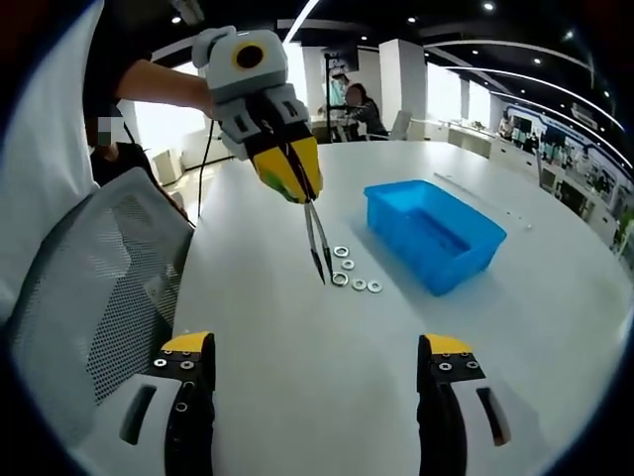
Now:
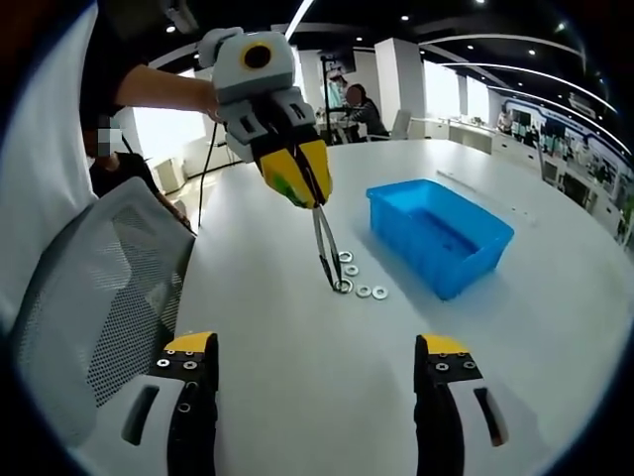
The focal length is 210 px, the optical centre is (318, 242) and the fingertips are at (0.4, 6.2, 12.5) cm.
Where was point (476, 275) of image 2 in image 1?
[469, 273]
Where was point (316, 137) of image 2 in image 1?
[308, 134]
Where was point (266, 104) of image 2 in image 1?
[260, 102]
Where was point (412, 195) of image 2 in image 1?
[409, 195]
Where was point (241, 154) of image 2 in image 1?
[235, 151]
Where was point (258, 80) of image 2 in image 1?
[250, 80]
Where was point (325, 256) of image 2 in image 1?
[316, 250]
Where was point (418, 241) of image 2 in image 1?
[414, 239]
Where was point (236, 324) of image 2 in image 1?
[232, 317]
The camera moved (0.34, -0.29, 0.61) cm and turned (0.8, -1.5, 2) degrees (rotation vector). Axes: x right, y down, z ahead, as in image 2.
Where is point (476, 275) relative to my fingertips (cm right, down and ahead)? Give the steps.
Match in image 1: (469, 273)
Lens distortion: too large to triangulate
Depth ≈ 16.9 cm
Right of the camera ≈ 16.3 cm
Down from the camera ≈ 3.4 cm
From the fingertips = (right, down, depth) - fingertips = (16.3, 3.4, 16.9) - (0.4, 6.2, 12.5) = (15.9, -2.8, 4.4) cm
Would closing now pinch that exact spot? no
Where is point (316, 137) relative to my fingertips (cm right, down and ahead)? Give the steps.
Match in image 1: (308, 134)
Lens distortion: small
With the camera's turn undone = (308, 134) rotated by (-0.8, 1.5, -2) degrees = (310, 138)
Shift in x = 310 - 316 = -6 px, too small to triangulate
Depth ≈ 14.5 cm
Right of the camera ≈ -0.1 cm
Down from the camera ≈ -8.0 cm
From the fingertips = (right, down, depth) - fingertips = (-0.1, -8.0, 14.5) - (0.4, 6.2, 12.5) = (-0.5, -14.2, 2.0) cm
Would closing now pinch that exact spot? no
